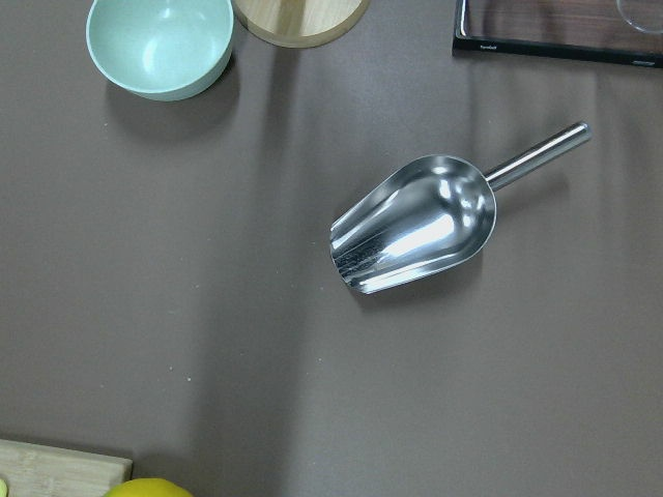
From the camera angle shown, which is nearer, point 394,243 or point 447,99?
point 394,243

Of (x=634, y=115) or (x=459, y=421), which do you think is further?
(x=634, y=115)

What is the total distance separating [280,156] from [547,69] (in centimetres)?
27.2

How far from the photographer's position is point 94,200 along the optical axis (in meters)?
0.461

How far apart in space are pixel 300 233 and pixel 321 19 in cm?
21.6

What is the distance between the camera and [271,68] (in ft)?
1.565

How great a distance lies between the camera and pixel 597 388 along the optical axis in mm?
410

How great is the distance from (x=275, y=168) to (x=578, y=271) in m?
0.294

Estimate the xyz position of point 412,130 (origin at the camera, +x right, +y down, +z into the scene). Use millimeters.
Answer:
(77, -111, 459)

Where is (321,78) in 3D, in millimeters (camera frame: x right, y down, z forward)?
(-11, -167, 473)

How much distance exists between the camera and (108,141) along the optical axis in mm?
471

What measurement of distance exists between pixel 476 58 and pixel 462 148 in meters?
0.094

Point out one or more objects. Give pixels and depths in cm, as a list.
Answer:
- shiny metal scoop [414, 223]: 41.7 cm

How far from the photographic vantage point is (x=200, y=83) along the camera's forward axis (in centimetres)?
43.2

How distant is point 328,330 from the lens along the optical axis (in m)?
0.429

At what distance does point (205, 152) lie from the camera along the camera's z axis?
0.464 meters

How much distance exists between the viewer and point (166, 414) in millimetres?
423
